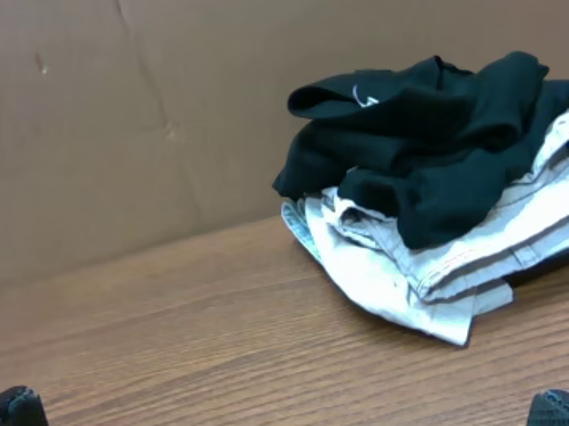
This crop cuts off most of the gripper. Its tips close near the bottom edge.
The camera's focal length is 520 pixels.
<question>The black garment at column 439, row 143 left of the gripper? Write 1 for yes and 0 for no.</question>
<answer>0</answer>
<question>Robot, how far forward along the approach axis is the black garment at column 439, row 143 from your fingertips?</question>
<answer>0.311 meters along the approach axis.</answer>
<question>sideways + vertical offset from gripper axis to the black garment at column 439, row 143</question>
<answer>Go 0.115 meters to the right and 0.034 meters down.</answer>
